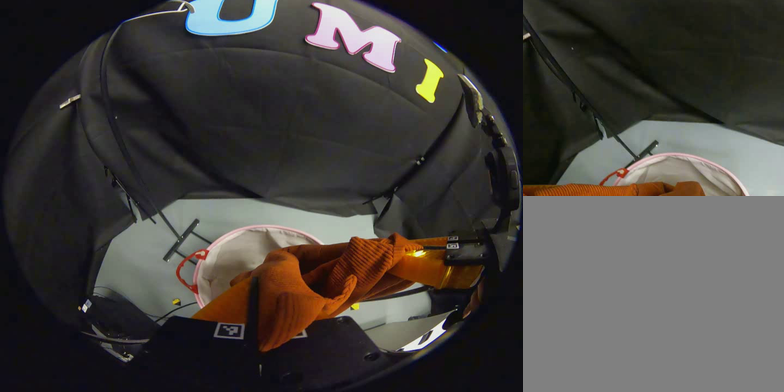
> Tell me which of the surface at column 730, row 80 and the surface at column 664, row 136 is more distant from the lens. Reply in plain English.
It's the surface at column 664, row 136.
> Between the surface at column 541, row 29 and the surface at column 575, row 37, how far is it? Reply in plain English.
Best guess: 8.5 inches.
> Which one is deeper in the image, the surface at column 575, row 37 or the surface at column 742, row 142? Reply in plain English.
Looks like the surface at column 742, row 142.
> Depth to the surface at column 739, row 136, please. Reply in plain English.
Its depth is about 36.8 inches.
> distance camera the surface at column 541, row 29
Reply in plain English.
Estimated at 29.1 inches.
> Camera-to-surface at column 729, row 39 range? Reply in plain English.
I'd estimate 19.9 inches.
